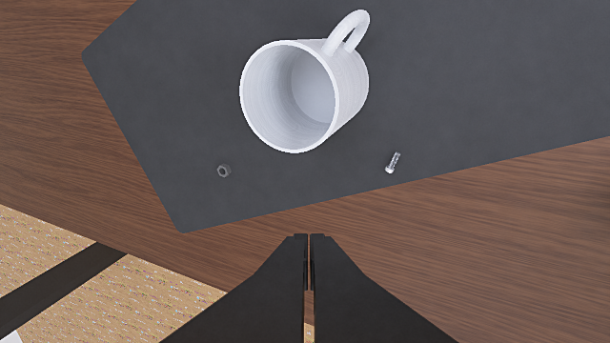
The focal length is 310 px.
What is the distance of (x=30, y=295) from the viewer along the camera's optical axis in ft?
5.64

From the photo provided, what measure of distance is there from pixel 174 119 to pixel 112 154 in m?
0.17

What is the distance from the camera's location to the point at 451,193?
1.055 feet

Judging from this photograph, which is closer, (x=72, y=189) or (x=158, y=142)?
(x=158, y=142)

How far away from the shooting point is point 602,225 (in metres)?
0.28

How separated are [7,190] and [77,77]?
474 mm

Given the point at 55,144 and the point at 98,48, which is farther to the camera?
the point at 55,144

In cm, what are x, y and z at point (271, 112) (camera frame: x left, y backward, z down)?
(3.3, -30.1, -5.7)

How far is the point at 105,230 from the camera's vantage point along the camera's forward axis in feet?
2.06

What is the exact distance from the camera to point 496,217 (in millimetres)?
313

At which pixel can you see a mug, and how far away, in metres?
[303, 87], 0.338 metres

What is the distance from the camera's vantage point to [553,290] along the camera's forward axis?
0.32 m

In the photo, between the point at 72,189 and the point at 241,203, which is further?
the point at 72,189

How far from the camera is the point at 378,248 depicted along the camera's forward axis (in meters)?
0.38

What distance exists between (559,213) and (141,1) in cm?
51.5

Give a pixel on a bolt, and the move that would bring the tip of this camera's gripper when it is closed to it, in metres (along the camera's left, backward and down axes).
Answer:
[393, 163], offset (-0.091, -0.205, -0.038)

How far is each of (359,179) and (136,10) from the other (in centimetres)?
35.0

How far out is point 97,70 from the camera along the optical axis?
0.46 m

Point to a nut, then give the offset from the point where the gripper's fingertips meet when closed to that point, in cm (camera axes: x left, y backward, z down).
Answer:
(222, 171), offset (11.6, -31.2, -2.9)

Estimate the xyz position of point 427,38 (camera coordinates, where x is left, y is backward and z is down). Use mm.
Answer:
(-110, -278, -119)
